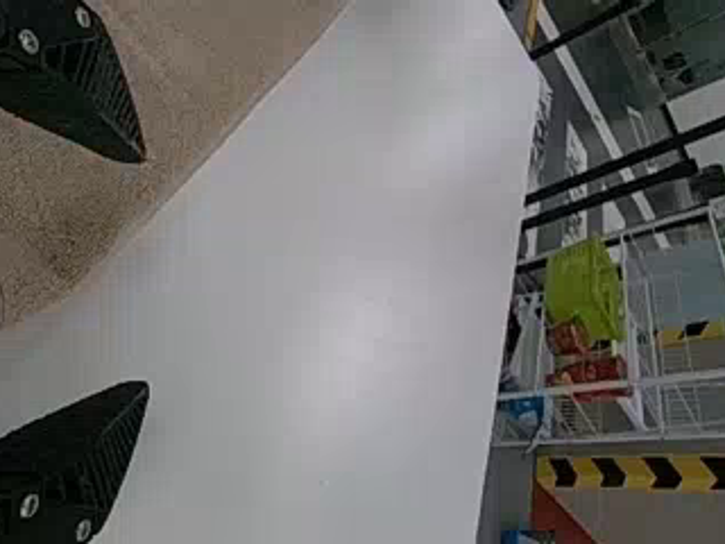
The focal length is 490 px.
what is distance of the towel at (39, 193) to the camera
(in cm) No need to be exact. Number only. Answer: 21
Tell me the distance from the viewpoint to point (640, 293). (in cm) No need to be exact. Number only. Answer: 230
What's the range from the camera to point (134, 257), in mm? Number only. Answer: 260
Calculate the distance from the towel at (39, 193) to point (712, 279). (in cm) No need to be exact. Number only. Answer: 251
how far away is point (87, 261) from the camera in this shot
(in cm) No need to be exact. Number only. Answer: 22
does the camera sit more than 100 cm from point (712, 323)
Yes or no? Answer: Yes
